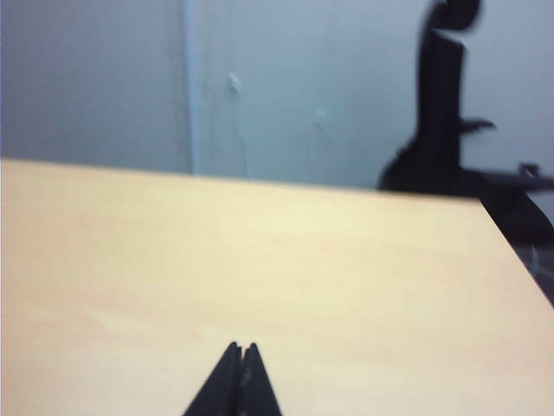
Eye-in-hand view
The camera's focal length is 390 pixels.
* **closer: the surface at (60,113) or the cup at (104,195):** No cup visible.
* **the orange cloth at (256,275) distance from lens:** No orange cloth in view.
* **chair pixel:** (441,113)
